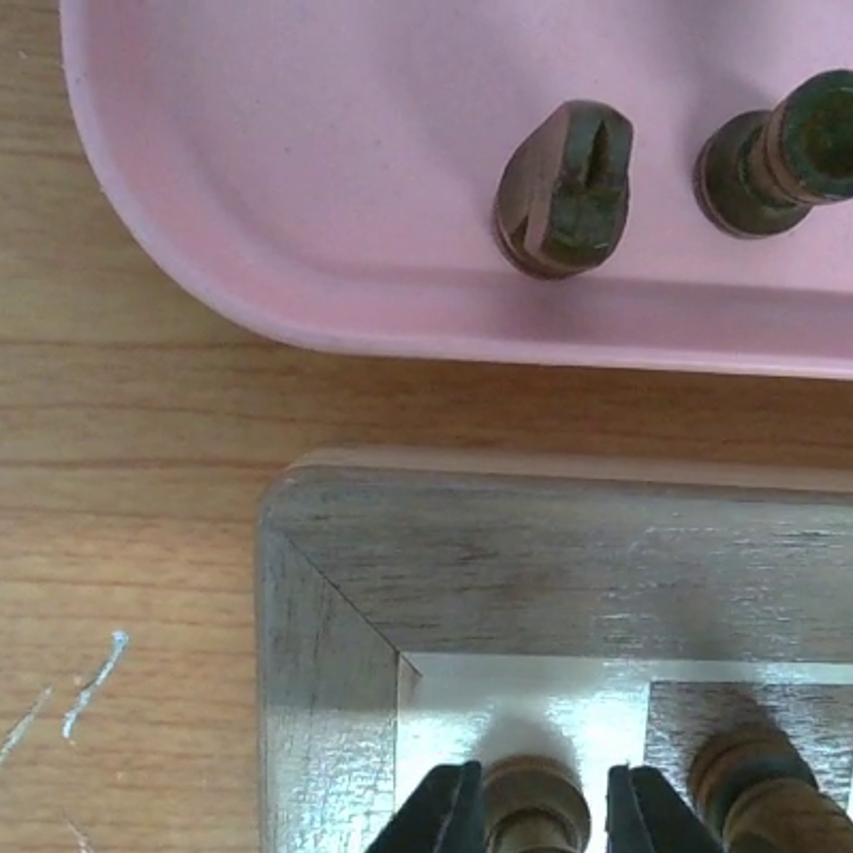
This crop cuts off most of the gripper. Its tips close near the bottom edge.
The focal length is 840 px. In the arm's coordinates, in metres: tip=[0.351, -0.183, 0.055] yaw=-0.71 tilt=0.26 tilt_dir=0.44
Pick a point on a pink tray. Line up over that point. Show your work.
Pink tray: pixel (304, 154)
Where the gripper would land: (547, 818)
Offset right in the image ≈ -0.030 m
Offset up in the image ≈ 0.079 m
Image right, in the arm's axes = (cos(yaw), sin(yaw)) = (cos(-0.71), sin(-0.71)) = (0.758, -0.652)
Image up, in the arm's axes = (-sin(yaw), cos(yaw)) = (0.652, 0.758)
Move = offset right × image right + offset up × image up = -0.030 × (0.758, -0.652) + 0.079 × (0.652, 0.758) = (0.029, 0.079) m
Goal = tip + move = (0.351, -0.183) + (0.029, 0.079) = (0.380, -0.104) m
Distance to move = √(0.029² + 0.079²) = 0.084 m
Lined up before the move (within 0.02 m)? 0.084 ≥ 0.02, so no
